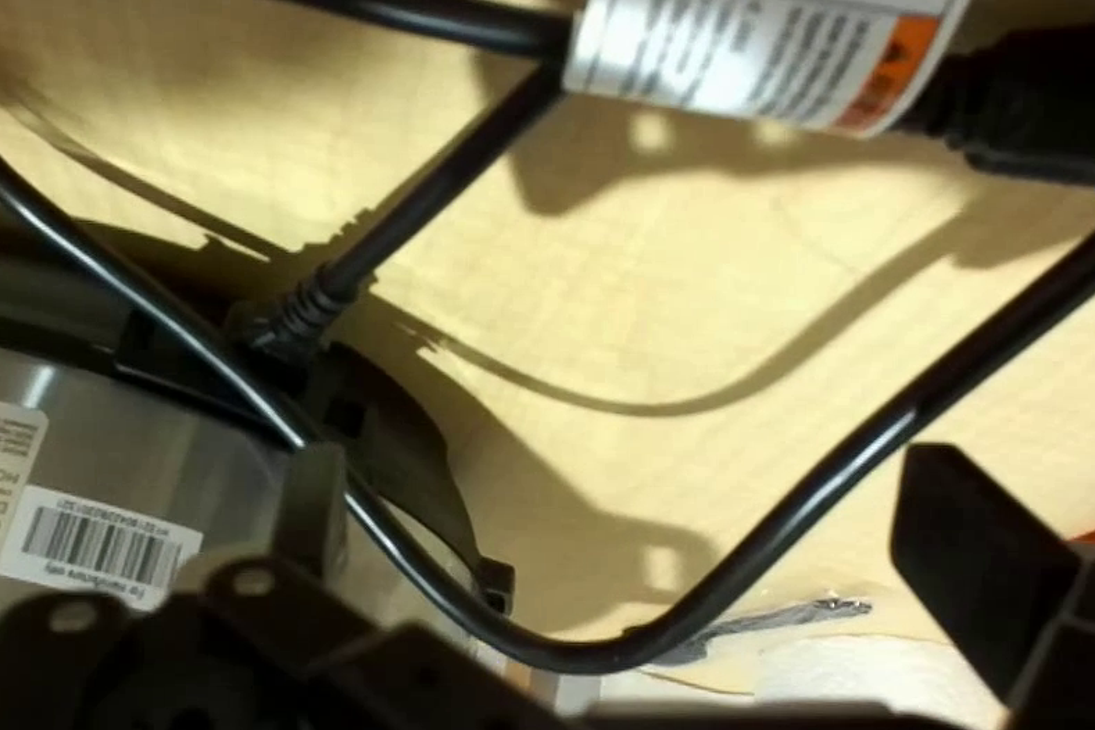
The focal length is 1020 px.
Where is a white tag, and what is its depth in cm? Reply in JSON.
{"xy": [88, 547], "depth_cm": 22.2}
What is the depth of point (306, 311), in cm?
22.6
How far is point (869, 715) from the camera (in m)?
0.10
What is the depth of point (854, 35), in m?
0.13
